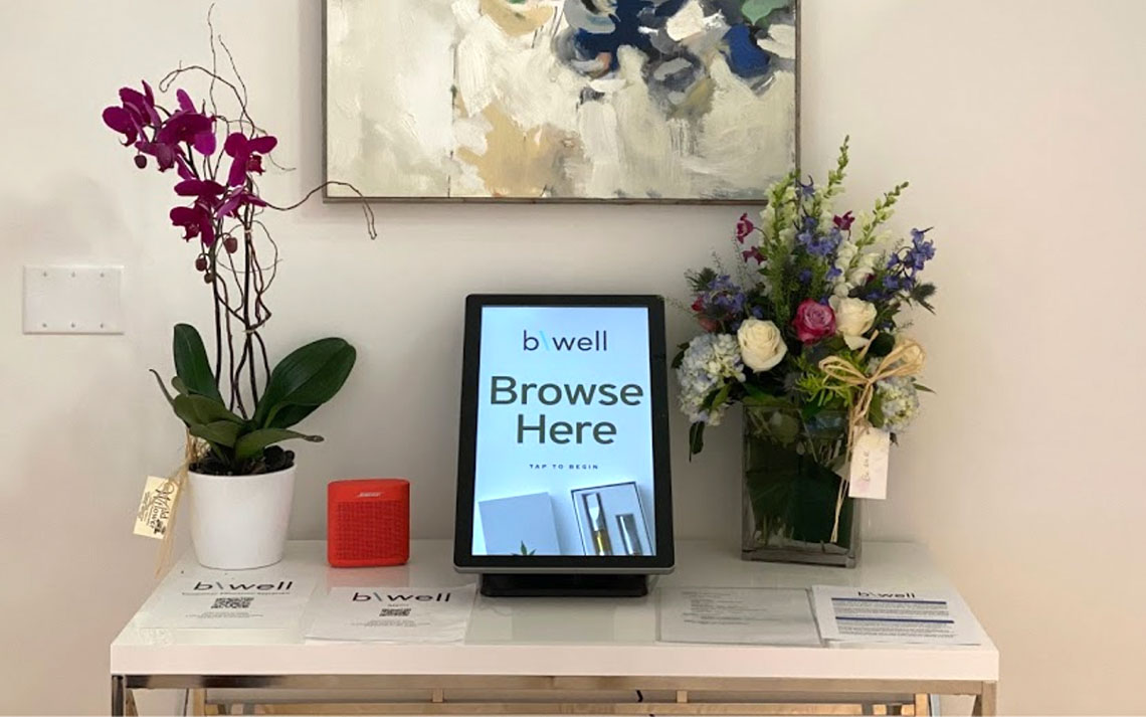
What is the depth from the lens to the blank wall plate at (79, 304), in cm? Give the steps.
Opposite edges: (22, 300), (123, 300)
Physical span across the view ≈ 15.2 cm
Apparent span = 123 − 22 = 101 px
Focal length ≈ 1190 px
Depth = focal length × physical span ÷ apparent span = 1190 × 15.2 ÷ 101 = 179.1 cm
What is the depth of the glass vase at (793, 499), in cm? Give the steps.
Opposite edges: (746, 413), (746, 559)
Physical span across the view ≈ 20.6 cm
Apparent span = 559 − 413 = 146 px
Depth = focal length × physical span ÷ apparent span = 1190 × 20.6 ÷ 146 = 167.9 cm
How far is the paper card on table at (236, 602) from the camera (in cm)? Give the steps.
Opposite edges: (149, 598), (310, 598)
Physical span across the view ≈ 20.6 cm
Apparent span = 310 − 149 = 161 px
Depth = focal length × physical span ÷ apparent span = 1190 × 20.6 ÷ 161 = 152.3 cm
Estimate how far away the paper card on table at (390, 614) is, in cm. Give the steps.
Opposite edges: (311, 617), (470, 615)
Physical span across the view ≈ 19.8 cm
Apparent span = √((470 − 311)² + (617 − 615)²) = 159 px
Depth = focal length × physical span ÷ apparent span = 1190 × 19.8 ÷ 159 = 148.2 cm
